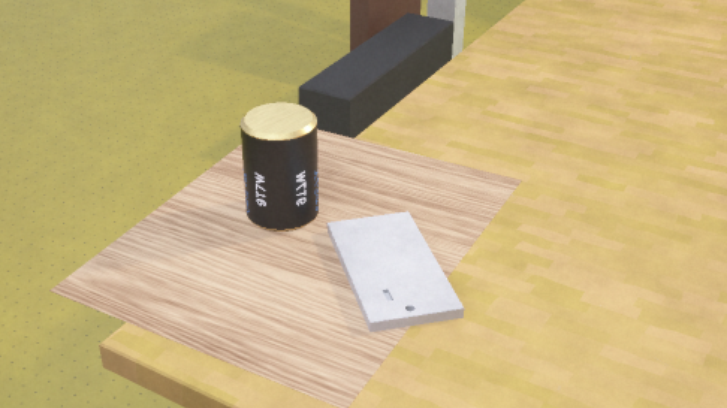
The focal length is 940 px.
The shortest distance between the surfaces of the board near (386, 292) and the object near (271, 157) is 1.9 centimeters.
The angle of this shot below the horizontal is 32 degrees.
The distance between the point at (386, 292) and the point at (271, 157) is 16.8 centimeters.
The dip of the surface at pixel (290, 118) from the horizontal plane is 0 degrees.
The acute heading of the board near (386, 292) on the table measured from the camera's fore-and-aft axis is 15 degrees.
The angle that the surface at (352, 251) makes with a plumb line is 90 degrees.
